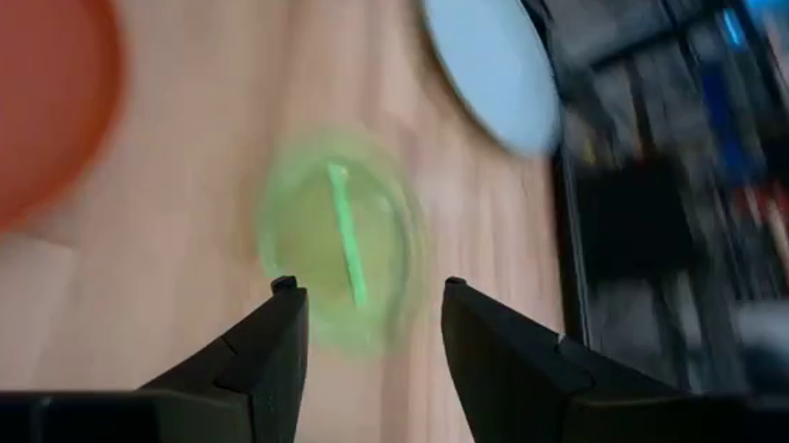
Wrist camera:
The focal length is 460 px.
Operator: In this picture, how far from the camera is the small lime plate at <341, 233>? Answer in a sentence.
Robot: Relative to the camera, the small lime plate at <341, 233> sits at a depth of 32.0 centimeters.
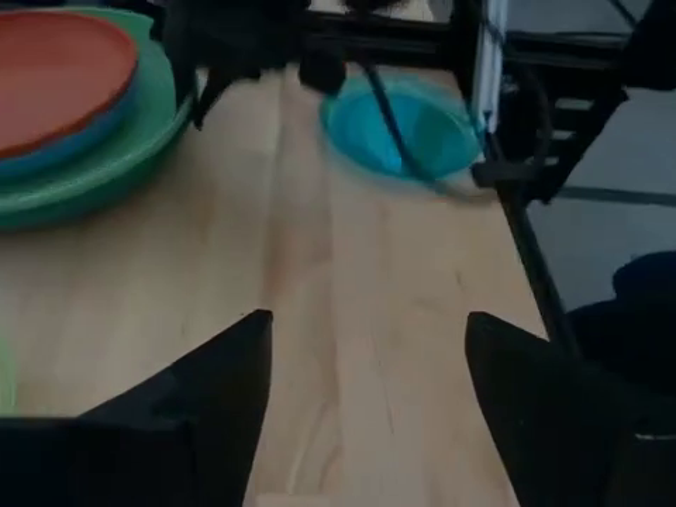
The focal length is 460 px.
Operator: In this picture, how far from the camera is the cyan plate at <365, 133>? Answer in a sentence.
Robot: Relative to the camera, the cyan plate at <365, 133> sits at a depth of 43.9 centimeters.
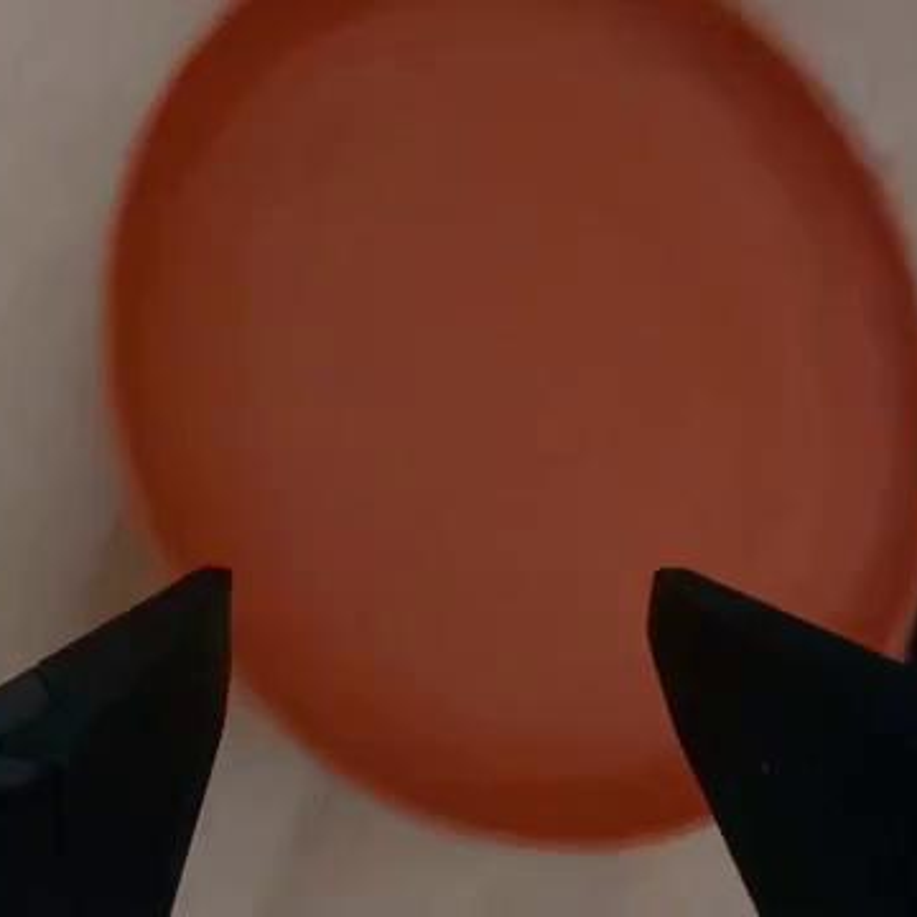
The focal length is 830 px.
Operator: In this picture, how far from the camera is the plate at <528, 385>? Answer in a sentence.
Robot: Relative to the camera, the plate sits at a depth of 18.9 centimeters.
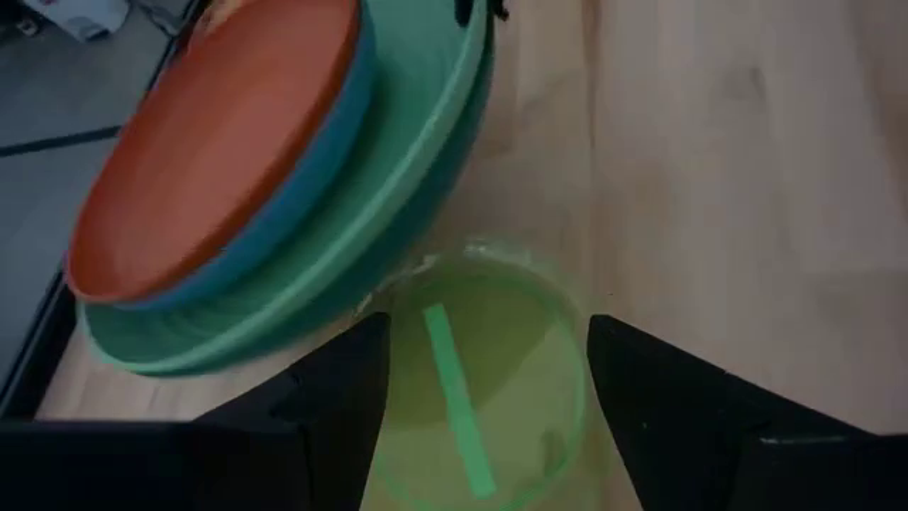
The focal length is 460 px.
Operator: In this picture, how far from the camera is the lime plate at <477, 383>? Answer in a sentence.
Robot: Relative to the camera, the lime plate at <477, 383> sits at a depth of 23.1 centimeters.
